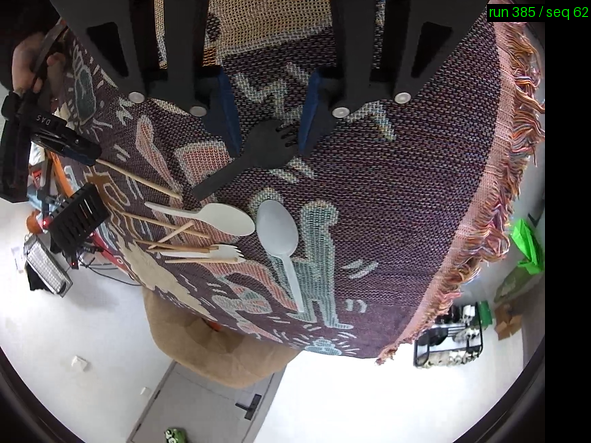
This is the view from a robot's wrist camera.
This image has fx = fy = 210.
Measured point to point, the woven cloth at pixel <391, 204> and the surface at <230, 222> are 0.128 meters apart.
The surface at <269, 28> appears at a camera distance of 0.084 meters.
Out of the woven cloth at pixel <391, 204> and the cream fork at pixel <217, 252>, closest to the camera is the woven cloth.
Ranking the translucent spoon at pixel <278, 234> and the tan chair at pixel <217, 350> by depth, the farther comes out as the tan chair.
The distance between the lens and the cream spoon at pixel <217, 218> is 0.180 meters.
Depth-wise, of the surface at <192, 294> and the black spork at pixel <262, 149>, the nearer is the black spork at pixel <262, 149>.
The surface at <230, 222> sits 0.177 meters from the camera.
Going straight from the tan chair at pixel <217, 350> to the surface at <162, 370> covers 1.218 meters.
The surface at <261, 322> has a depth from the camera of 0.327 meters.
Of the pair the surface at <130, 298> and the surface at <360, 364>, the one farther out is the surface at <360, 364>.
